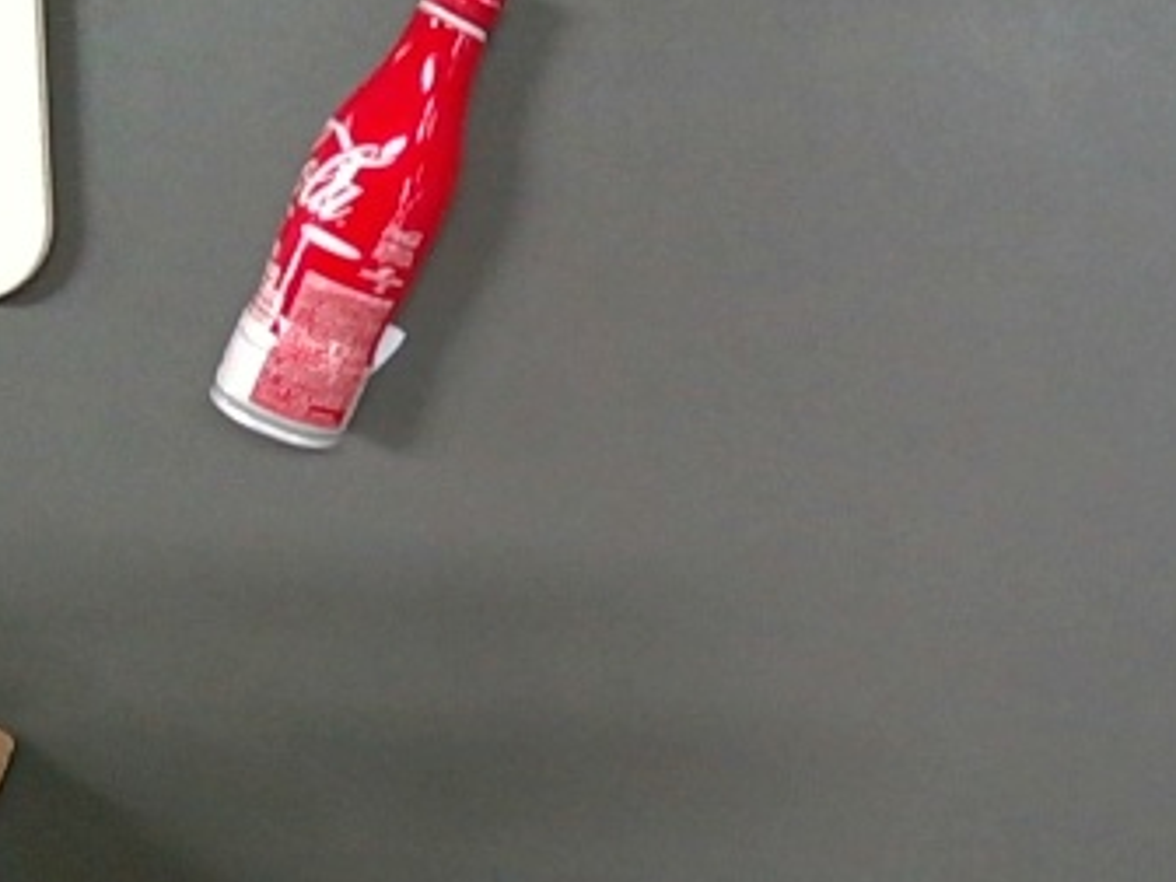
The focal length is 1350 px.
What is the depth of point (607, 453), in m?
0.55
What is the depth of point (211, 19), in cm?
52.5
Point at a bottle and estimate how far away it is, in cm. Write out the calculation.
Pixel: (376, 183)
Endpoints: (302, 170), (435, 232)
Apparent size = √((435 − 302)² + (232 − 170)²) = 147 px
Physical size ≈ 5.2 cm
Distance = focal length × physical size ÷ apparent size = 1350 × 5.2 ÷ 147 = 47.8 cm
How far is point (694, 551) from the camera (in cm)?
55.4
